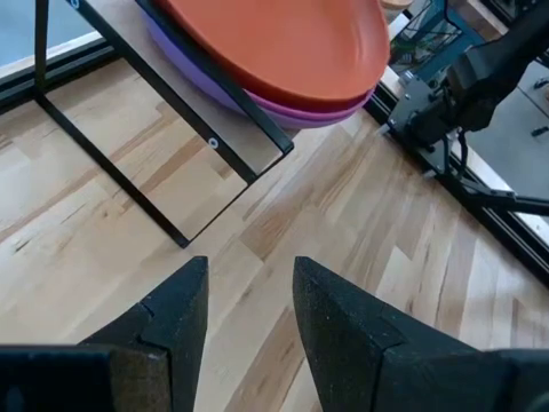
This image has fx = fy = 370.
Input: Let me know the depth of the purple plate at (294, 119). Measure in mm. Roughly is fine. Leave out the unit.
Output: 236
Input: Could you tell me the side and height adjustment to line the gripper up with the rust orange top plate at (302, 49)? Measure in mm. Roughly is fine. Leave out the unit. Use signs: + is right and down.
Output: [+46, -72]
Input: Exercise: find the lateral displacement from the fingertips to the purple plate at (294, 119). Measure in mm. Roughly is fine. Leave out the unit. Use signs: + is right.
Output: +36
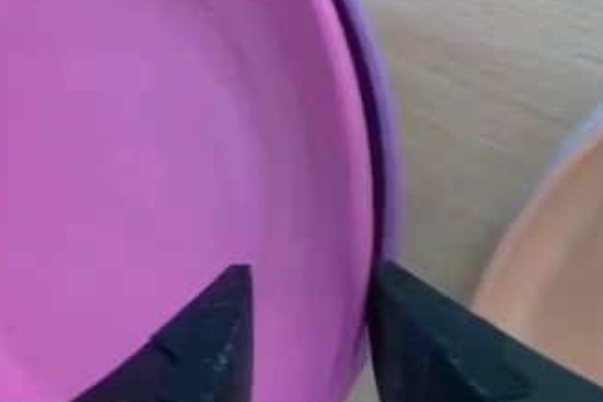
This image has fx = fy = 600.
Input: Let me know the depth of the pale pink plate at (102, 128). Measure in mm. Roughly is fine. Leave out the unit.
Output: 165
Input: Could you tell me the side and height adjustment to line the gripper up with the pale pink plate at (102, 128)? Measure in mm. Roughly is fine. Leave out the unit. Positive means right and down.
Output: [-52, -13]
